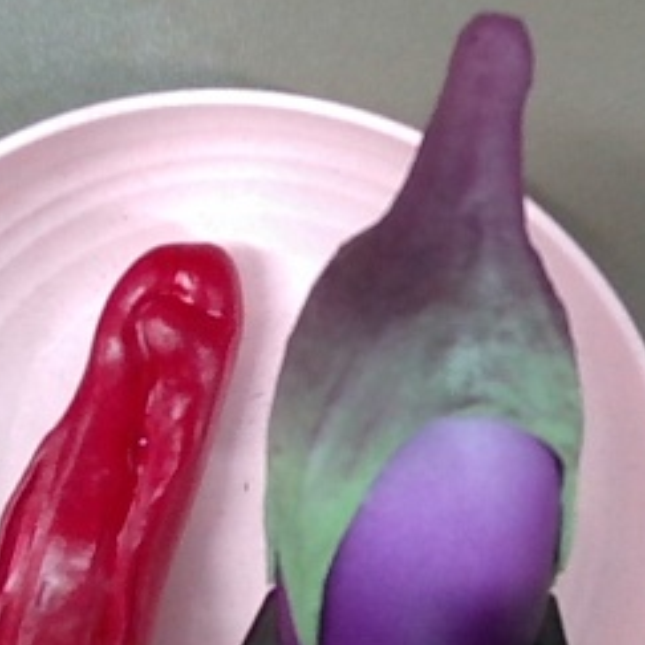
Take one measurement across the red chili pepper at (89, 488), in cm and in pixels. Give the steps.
Physical span ≈ 3.3 cm
Edges: (27, 471), (183, 515)
Span in the image = √((183 - 27)² + (515 - 471)²) = 162 px
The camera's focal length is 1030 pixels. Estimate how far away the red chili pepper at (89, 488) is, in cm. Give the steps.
Depth = focal length × physical span / span in the image = 1030 × 3.3 / 162 = 21.0 cm
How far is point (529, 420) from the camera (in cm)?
11.2
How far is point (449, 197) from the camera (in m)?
0.116
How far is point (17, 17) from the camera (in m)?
0.226
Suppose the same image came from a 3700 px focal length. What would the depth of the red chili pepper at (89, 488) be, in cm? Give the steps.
Depth = focal length × physical span / span in the image = 3700 × 3.3 / 162 = 75.4 cm
